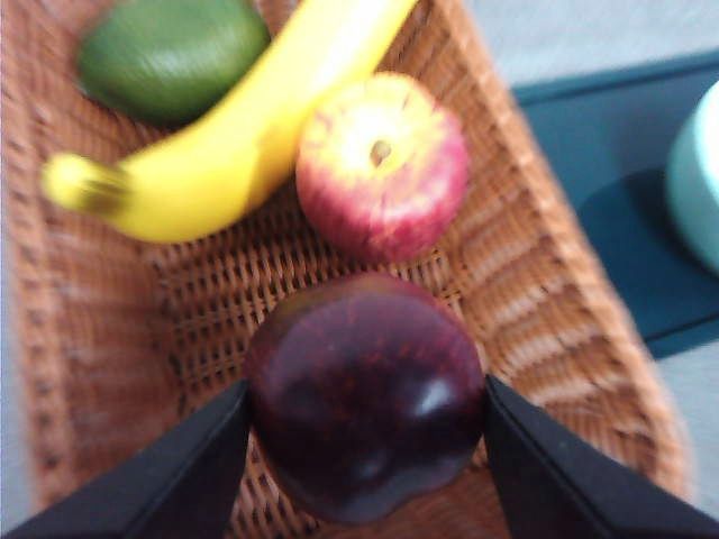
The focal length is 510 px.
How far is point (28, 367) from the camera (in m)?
0.156
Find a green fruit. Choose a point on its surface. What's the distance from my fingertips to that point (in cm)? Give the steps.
Where the fingertips would meet: pixel (372, 392), depth ≈ 12.3 cm
Green fruit: pixel (172, 54), depth ≈ 21.2 cm
Forward = object depth - fingertip depth = 21.2 - 12.3 = 8.9 cm
Right of the fingertips ≈ -8.2 cm
Down from the fingertips ≈ -11.9 cm
Total distance = sqrt(forward^2 + right^2 + down^2) = sqrt(8.9^2 + (-8.2)^2 + (-11.9)^2) = 17.0 cm
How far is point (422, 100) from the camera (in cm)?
19.7
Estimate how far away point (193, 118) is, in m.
0.230
